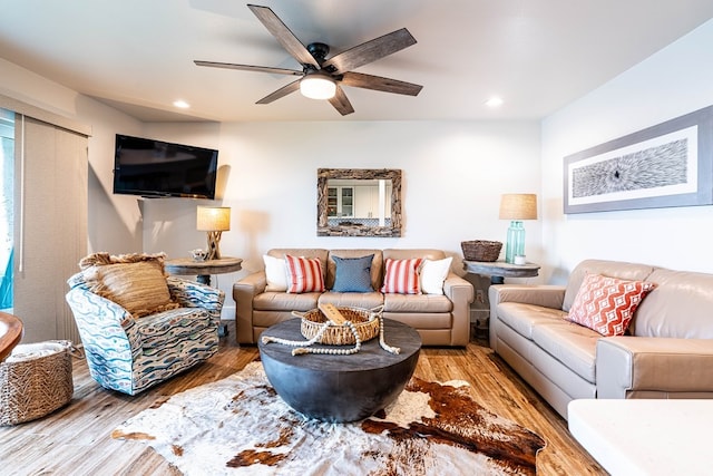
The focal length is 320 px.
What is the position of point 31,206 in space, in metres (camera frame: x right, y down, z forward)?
(-2.68, -0.26, 2.62)

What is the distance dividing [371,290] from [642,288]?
214 cm

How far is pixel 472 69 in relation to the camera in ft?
8.36

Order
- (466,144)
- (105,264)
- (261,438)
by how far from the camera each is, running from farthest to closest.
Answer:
(466,144)
(105,264)
(261,438)

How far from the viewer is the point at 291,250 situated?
148 inches

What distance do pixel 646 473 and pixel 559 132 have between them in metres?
3.86

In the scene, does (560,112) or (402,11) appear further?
(560,112)

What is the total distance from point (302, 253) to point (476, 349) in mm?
2113

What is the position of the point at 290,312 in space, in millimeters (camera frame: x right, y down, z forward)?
(-637, 717, 3053)

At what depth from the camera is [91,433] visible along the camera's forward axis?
181cm

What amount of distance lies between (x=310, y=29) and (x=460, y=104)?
1.89m

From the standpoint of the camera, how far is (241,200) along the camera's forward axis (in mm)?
3969

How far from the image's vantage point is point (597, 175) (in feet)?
9.46

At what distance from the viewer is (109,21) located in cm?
201

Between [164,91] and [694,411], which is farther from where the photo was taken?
[164,91]

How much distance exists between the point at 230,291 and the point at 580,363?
3.62 m

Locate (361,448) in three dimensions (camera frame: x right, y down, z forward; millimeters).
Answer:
(26, 1093, 1649)

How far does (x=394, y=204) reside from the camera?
387 centimetres

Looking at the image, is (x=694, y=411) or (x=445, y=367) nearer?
(x=694, y=411)

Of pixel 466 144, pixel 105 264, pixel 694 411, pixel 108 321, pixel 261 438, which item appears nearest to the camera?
pixel 694 411

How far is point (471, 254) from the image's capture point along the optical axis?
11.6 feet

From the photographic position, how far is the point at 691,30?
6.81ft

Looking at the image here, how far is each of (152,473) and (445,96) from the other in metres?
3.49
